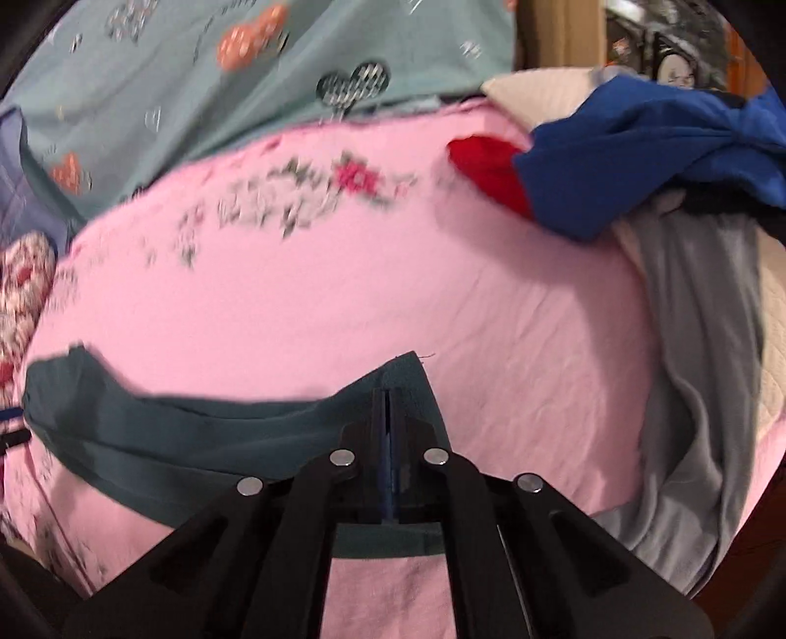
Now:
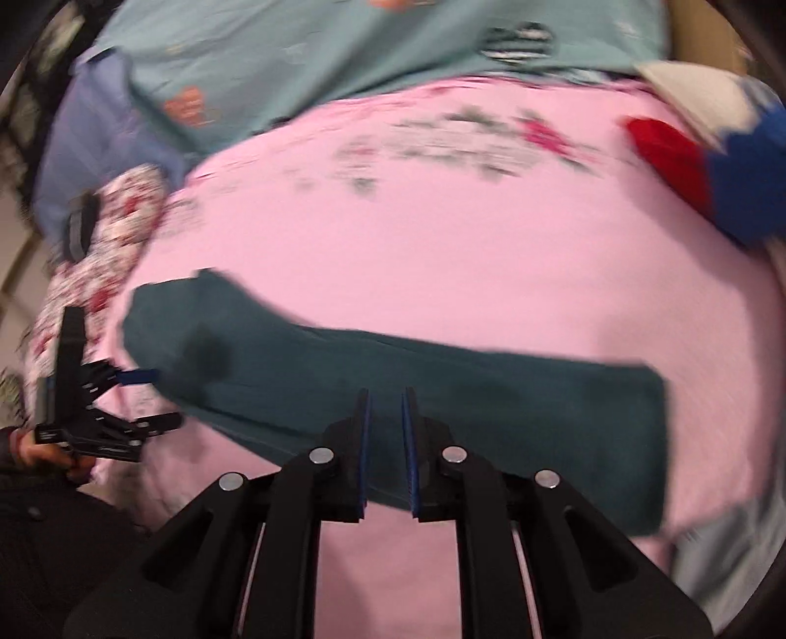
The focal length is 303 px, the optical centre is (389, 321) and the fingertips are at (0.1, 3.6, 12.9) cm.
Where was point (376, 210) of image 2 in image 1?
[201, 276]
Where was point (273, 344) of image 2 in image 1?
[123, 415]
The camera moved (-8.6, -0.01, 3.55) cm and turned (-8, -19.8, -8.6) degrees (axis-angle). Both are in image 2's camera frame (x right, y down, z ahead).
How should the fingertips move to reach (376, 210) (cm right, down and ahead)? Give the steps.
In image 1: (201, 276)
Lens distortion: too large to triangulate
Estimated depth ≈ 31.1 cm
Right of the camera ≈ -1.4 cm
Down from the camera ≈ -11.9 cm
From the fingertips = (right, down, depth) - fingertips = (-1.4, -11.9, 31.1) - (0.1, 3.6, 12.9) = (-1.5, -15.5, 18.2) cm
Is that point where the fingertips would close? no
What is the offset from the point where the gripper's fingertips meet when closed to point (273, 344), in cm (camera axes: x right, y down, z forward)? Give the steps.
In image 1: (123, 415)
Lens distortion: too large to triangulate
Estimated depth ≈ 25.2 cm
Right of the camera ≈ -10.2 cm
Down from the camera ≈ 2.1 cm
From the fingertips = (right, down, depth) - fingertips = (-10.2, 2.1, 25.2) - (0.1, 3.6, 12.9) = (-10.3, -1.5, 12.3) cm
Is that point where the fingertips would close? no
